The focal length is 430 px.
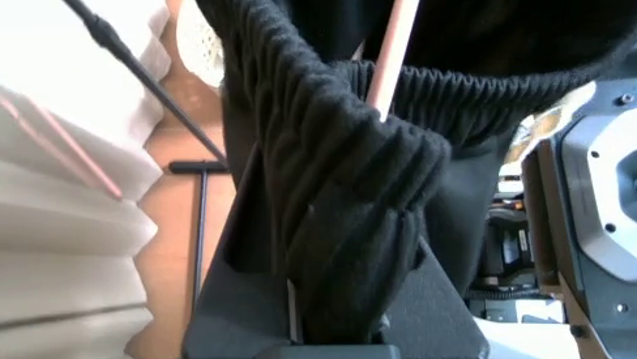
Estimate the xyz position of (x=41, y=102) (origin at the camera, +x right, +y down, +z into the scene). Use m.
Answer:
(-0.516, -0.143, 0.734)

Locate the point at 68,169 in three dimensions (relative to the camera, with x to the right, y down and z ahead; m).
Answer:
(-0.531, -0.022, 0.851)

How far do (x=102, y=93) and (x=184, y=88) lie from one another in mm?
451

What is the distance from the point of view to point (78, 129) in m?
0.844

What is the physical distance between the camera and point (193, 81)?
4.608ft

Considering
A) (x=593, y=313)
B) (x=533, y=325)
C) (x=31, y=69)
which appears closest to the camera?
(x=593, y=313)

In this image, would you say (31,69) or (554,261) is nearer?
(554,261)

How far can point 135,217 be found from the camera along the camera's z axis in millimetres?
1156

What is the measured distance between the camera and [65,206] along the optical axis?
821 mm

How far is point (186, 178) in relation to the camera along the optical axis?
4.316ft

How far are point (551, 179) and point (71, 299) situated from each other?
35.05 inches

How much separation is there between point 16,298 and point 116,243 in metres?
0.379

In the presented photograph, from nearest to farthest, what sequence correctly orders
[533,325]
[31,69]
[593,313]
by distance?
1. [593,313]
2. [31,69]
3. [533,325]

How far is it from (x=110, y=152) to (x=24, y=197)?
0.310m

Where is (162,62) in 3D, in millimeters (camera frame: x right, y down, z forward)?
(-512, -386, 1334)

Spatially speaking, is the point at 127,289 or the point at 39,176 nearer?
the point at 39,176

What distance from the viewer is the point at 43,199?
0.753m

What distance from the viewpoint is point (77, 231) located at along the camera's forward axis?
0.878 metres

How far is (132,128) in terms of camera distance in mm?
1154

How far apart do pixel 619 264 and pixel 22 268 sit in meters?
0.859

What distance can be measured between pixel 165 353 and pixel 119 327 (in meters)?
0.218

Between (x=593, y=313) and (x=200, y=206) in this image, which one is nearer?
(x=593, y=313)

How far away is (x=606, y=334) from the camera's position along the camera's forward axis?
0.359 meters
